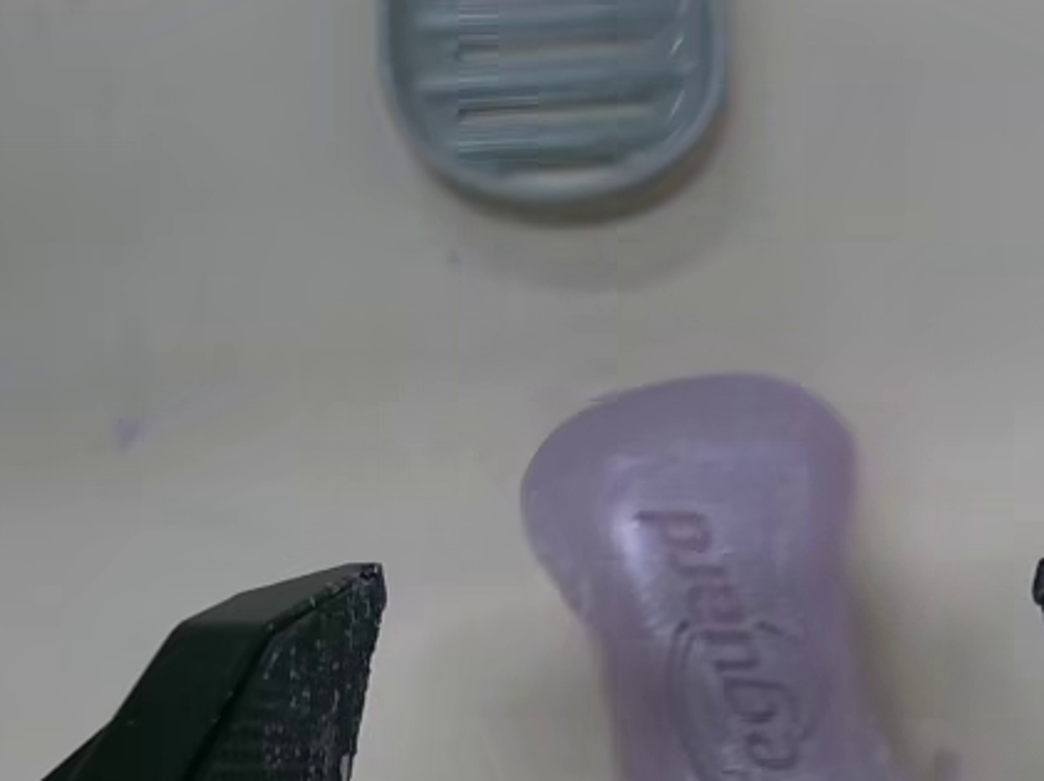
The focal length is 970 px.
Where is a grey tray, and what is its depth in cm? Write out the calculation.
Pixel: (554, 55)
Edges: (385, 65), (725, 65)
Span in pixels = 725 - 385 = 340 px
Physical span ≈ 5.6 cm
Distance = focal length × physical span / span in pixels = 970 × 5.6 / 340 = 16.0 cm
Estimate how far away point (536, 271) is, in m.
0.16
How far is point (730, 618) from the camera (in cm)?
12.4
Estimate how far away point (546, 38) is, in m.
0.16
